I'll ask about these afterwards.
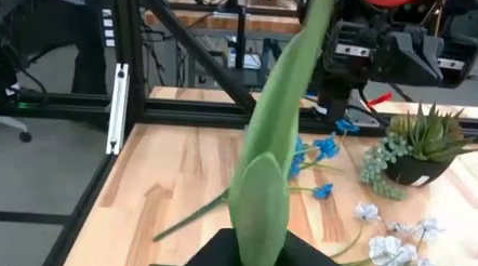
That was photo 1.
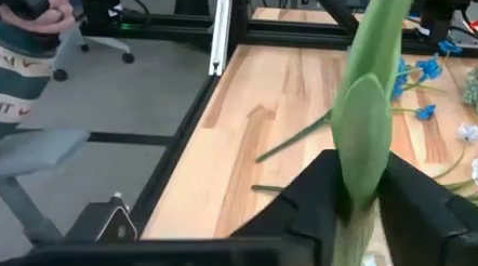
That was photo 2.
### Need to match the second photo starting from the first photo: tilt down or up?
Down.

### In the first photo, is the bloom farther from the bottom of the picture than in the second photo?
No.

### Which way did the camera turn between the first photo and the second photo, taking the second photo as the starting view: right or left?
Right.

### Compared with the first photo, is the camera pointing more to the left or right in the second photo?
Left.

